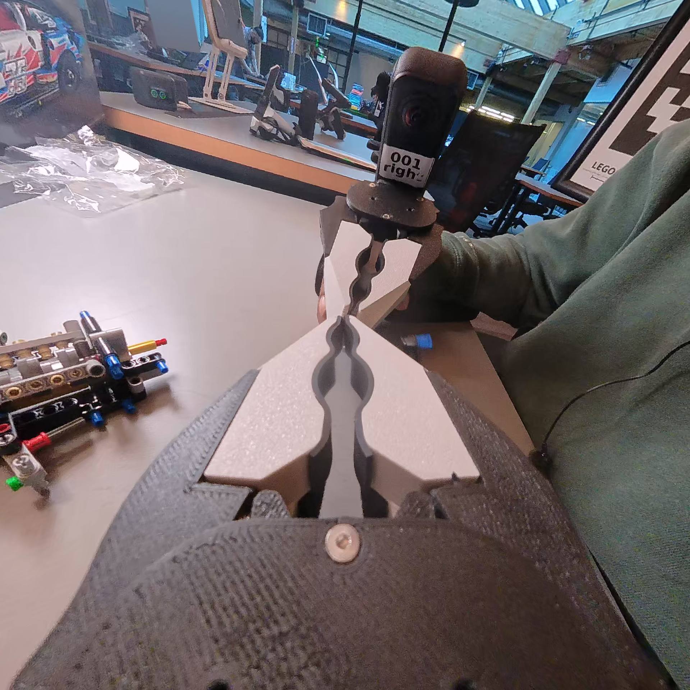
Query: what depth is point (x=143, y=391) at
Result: 0.191 meters
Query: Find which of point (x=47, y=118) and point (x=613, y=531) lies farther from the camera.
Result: Point (x=47, y=118)
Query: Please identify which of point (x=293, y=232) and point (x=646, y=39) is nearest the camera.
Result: Point (x=293, y=232)
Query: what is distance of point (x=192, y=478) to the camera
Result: 0.064 meters
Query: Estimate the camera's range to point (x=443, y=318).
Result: 0.368 meters
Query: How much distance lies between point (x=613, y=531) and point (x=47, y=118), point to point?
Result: 0.796 meters
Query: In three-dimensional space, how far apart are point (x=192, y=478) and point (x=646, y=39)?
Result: 7.864 meters
